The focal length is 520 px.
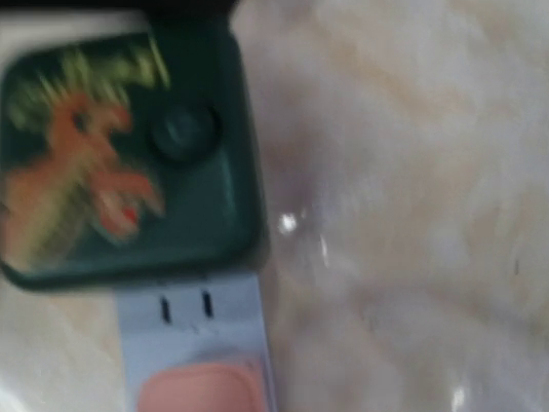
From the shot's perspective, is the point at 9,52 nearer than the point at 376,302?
No

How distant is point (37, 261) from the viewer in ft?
0.31

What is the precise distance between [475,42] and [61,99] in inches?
6.22

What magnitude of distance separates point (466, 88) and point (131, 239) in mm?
145

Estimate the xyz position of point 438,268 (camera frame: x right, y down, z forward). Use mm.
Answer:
(57, 22, 175)

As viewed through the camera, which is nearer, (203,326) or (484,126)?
(203,326)

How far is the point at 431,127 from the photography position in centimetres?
18.5

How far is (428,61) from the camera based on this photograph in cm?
19.1

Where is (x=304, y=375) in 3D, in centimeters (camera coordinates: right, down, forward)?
(1.0, 5.6, 16.9)

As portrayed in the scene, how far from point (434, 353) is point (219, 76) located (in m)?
0.12

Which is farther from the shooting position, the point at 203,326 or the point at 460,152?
the point at 460,152

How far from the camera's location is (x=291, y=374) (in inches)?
6.67

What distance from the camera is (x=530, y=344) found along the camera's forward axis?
0.17m

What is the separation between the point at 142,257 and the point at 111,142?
2.3 centimetres

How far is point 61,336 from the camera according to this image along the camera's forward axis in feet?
0.57

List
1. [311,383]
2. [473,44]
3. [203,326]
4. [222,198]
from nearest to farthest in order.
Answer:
1. [222,198]
2. [203,326]
3. [311,383]
4. [473,44]

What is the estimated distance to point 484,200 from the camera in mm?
179

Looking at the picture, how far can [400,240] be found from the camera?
177mm

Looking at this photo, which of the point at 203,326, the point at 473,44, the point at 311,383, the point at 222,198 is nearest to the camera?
the point at 222,198

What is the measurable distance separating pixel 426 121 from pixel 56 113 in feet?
0.43

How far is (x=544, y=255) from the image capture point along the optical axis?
175 mm

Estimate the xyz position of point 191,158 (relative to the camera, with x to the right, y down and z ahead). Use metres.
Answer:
(-0.015, -0.009, 0.097)

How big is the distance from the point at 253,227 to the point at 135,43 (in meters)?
0.04
